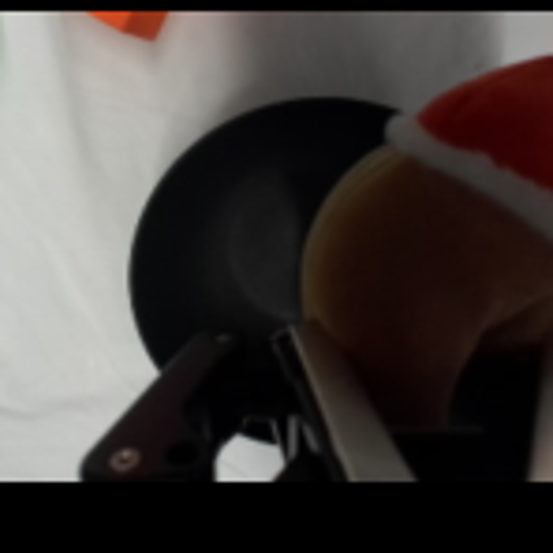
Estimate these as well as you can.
How far does the surface at <121, 46> lie from the point of view of this shot?
22.5 cm
What distance is the surface at <401, 255> from the camera at?
10.3 cm
Please give distance of the surface at <188, 218> from the surface at <166, 162>.
4.7 cm
Find the distance between the surface at <375, 65> and the camera.
22.7 cm
